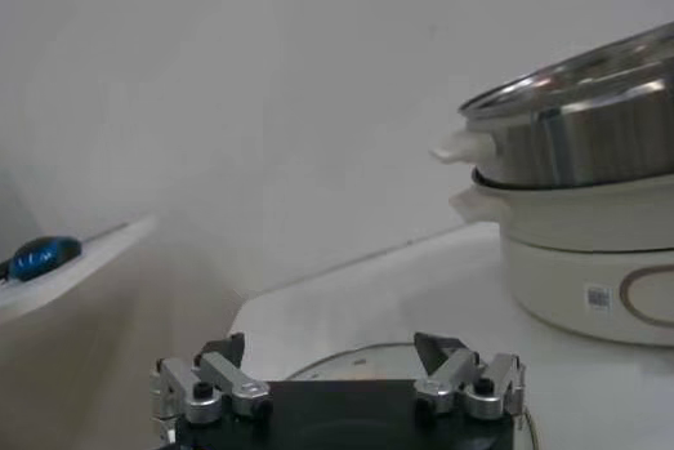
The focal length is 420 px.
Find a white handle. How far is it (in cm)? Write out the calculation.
Location: (468, 147)
Edge pixels: (438, 146), (495, 146)
Size in pixels = 495 - 438 = 57 px
Real size ~ 5.4 cm
Depth = focal length * real size / size in pixels = 420 * 5.4 / 57 = 39.8 cm
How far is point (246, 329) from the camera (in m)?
0.657
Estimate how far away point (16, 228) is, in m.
0.773
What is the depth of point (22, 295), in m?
0.390
